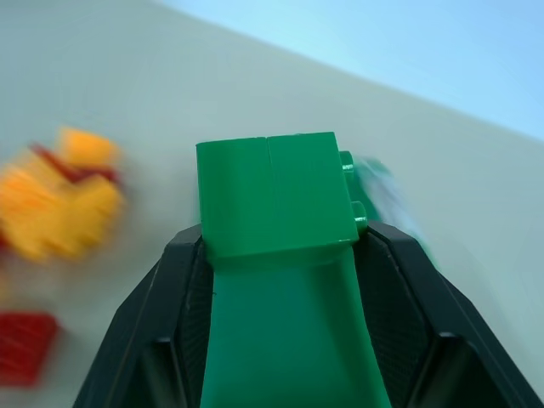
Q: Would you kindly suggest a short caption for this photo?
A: Gripper holding green toy bricks
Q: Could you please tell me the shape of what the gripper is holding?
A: It is boxy, with flat faces and small round studs on one side.
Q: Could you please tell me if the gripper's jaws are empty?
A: No, they aren't.
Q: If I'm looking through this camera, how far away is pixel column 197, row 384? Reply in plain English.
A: I'd estimate 0.069m.
